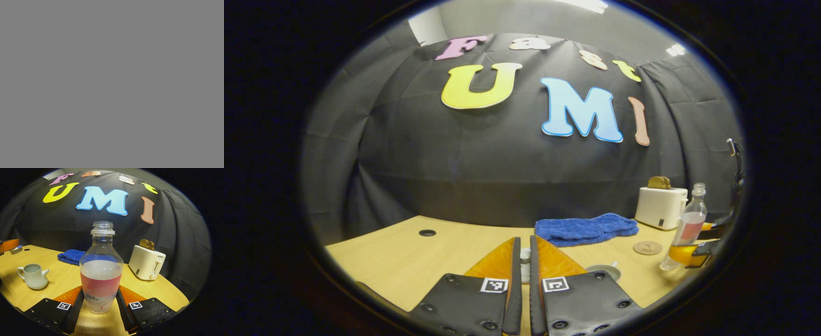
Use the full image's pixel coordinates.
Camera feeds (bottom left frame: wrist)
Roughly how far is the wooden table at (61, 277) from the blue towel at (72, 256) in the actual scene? 170 mm
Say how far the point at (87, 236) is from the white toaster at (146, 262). 392 mm
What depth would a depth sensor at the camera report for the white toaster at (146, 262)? 311 mm
